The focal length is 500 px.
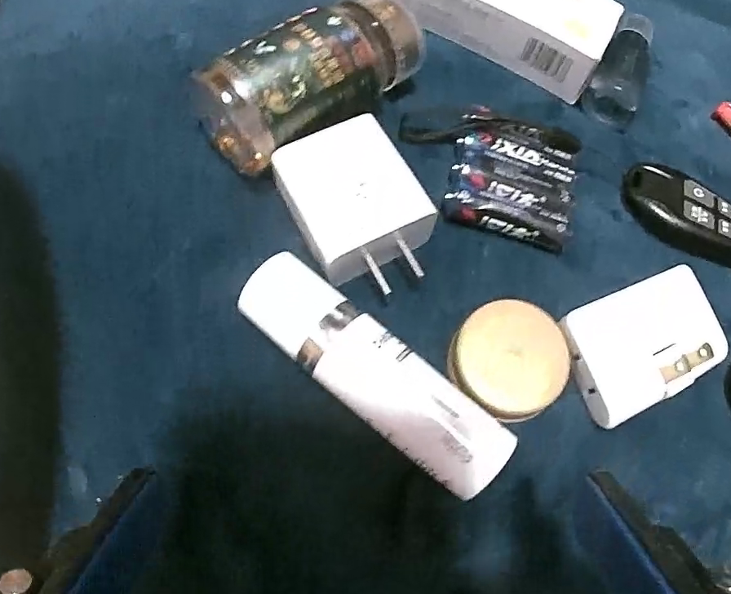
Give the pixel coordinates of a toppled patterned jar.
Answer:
[311,77]

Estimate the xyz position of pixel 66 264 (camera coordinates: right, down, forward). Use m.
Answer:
(-0.114, -0.014, 0.168)

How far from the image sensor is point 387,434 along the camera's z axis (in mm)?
140

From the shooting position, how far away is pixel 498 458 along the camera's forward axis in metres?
0.132

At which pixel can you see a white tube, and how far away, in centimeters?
(376, 385), 13.9 centimeters

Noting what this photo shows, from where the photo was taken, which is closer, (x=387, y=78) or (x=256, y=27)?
(x=387, y=78)

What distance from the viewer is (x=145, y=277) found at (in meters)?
0.168

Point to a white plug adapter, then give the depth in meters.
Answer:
[645, 344], 0.154 meters

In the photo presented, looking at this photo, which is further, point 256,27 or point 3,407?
point 256,27

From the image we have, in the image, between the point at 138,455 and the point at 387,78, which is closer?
the point at 138,455

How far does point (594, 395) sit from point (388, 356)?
0.071 m

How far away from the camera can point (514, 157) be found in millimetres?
181

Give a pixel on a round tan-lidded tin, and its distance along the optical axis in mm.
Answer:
[508, 361], 153 mm

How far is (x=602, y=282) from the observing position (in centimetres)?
17.7

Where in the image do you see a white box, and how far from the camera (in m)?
(502,8), 0.193 m

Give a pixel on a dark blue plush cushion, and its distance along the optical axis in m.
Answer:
[152,61], 0.210 m

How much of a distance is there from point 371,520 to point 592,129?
19.3cm

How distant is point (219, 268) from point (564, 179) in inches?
5.26

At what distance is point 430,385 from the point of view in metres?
0.140

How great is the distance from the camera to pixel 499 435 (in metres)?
0.135

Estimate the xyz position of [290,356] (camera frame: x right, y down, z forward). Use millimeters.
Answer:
(-24, 19, 160)

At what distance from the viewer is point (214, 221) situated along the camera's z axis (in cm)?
17.7

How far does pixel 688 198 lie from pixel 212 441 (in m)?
0.208
